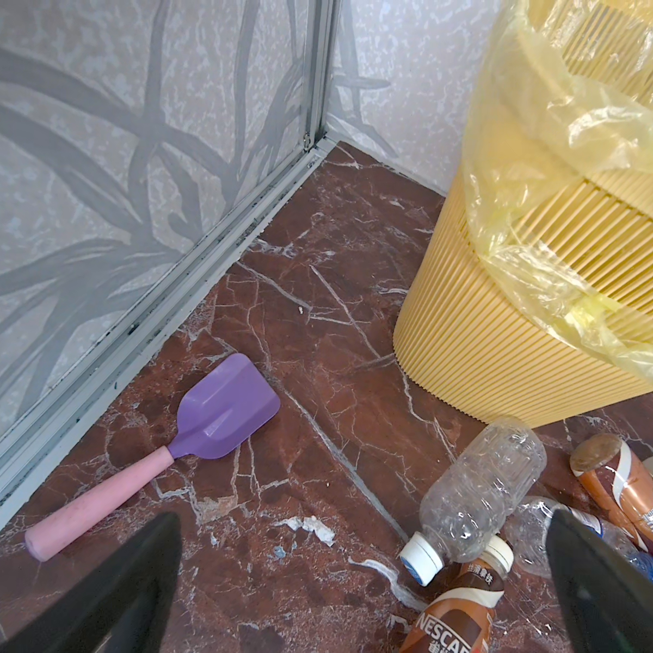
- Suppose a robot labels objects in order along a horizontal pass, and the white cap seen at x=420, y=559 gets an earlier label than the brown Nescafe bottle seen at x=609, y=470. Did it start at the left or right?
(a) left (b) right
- (a)
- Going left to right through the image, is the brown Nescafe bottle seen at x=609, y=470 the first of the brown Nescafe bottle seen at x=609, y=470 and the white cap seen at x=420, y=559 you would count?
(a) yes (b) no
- (b)
